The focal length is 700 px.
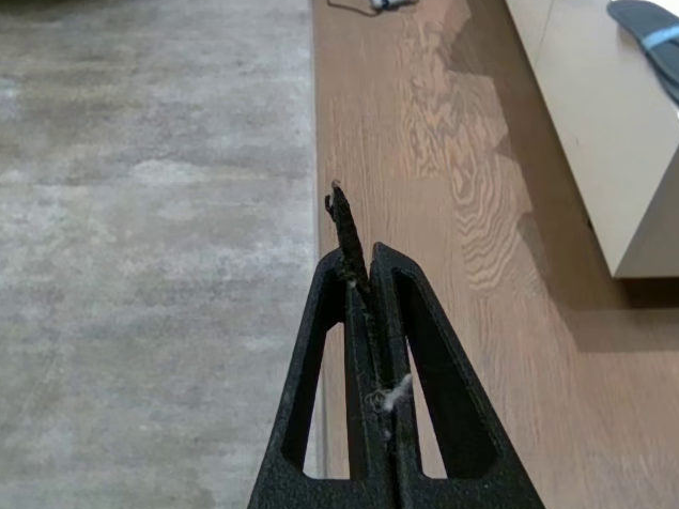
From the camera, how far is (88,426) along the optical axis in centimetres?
104.4

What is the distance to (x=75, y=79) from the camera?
5.448 feet

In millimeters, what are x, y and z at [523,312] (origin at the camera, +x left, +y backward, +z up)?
(-319, -1223, -104)

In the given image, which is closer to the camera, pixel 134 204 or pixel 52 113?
pixel 134 204

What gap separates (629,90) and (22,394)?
3.438 feet

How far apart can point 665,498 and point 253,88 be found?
119.1 cm

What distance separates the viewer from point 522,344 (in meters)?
1.176

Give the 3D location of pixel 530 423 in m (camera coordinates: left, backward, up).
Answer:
(-0.295, -1.072, -0.263)

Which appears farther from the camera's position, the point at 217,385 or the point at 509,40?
the point at 509,40

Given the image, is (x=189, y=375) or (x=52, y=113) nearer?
(x=189, y=375)

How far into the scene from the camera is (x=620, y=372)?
114.2cm

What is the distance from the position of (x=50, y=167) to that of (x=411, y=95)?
81.8 cm

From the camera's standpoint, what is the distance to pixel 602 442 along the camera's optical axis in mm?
1053

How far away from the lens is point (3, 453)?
101.0 centimetres

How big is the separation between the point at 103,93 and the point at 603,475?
1.317 m

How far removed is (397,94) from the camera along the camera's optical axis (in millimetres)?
1652

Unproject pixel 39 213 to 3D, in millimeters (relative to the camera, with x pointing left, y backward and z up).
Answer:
(592, -1353, 80)

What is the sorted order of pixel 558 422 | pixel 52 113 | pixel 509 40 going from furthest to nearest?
pixel 509 40 → pixel 52 113 → pixel 558 422

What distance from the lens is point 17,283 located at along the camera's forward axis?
123.3 cm

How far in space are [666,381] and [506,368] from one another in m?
0.256

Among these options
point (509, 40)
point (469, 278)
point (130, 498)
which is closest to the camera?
point (130, 498)

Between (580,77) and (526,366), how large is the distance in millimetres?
525

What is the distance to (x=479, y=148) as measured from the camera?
1525 millimetres
